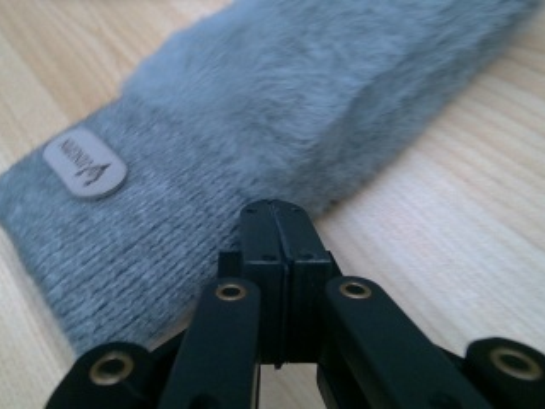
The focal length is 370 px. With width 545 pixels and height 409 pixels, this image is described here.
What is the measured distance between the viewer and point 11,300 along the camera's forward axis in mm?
125

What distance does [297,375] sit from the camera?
111mm

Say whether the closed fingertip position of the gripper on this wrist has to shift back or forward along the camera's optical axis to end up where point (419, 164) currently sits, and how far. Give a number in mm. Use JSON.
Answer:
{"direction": "forward", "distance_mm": 31}

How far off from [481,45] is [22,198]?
0.176 meters

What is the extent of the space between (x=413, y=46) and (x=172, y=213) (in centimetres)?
9.6

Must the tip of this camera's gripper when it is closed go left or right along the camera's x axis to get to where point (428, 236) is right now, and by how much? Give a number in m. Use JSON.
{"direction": "right", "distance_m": 0.055}

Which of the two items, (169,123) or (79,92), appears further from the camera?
(79,92)

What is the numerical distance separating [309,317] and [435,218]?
0.256ft

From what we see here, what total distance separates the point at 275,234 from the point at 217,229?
21mm

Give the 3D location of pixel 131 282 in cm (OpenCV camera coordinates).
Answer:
(-3.6, 2.0, 9.2)

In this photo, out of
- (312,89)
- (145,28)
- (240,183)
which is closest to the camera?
(240,183)

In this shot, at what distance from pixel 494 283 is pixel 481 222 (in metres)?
0.021

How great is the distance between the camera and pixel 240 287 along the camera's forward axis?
0.226 feet

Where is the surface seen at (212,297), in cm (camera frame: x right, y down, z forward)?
(-1.1, 1.7, 6.6)

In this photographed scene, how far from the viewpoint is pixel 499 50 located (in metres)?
0.160

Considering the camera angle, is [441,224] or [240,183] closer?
[240,183]

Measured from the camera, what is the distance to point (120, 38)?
17.7 centimetres

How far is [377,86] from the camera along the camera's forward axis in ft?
0.398

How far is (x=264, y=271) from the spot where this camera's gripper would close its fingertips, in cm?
3.8

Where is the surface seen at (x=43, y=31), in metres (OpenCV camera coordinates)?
(-0.121, -0.091, 0.183)

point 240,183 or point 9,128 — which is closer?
point 240,183

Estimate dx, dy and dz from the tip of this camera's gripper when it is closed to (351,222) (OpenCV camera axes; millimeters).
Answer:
(29, 0, 21)

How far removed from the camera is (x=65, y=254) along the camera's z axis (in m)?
0.098

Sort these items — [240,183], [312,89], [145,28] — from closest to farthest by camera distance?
[240,183]
[312,89]
[145,28]

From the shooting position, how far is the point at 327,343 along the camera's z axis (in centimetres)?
7.3

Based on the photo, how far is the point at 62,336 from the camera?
0.119 meters

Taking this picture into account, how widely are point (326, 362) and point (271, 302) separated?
0.050ft
